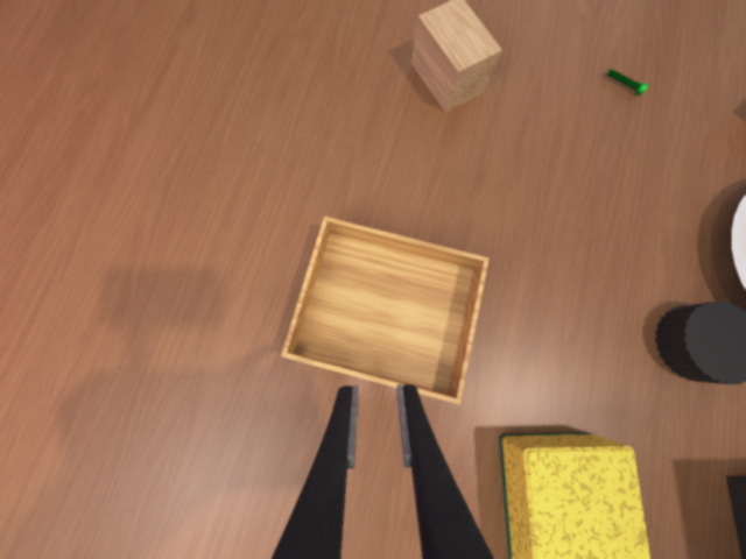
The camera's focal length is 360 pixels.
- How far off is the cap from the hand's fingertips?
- about 0.240 m
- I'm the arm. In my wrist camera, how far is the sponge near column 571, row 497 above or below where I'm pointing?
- down 0.101 m
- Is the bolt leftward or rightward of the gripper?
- right
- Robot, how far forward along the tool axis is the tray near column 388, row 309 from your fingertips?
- about 0.125 m
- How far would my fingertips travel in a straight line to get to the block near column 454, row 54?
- about 0.243 m
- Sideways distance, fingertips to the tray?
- right 0.010 m
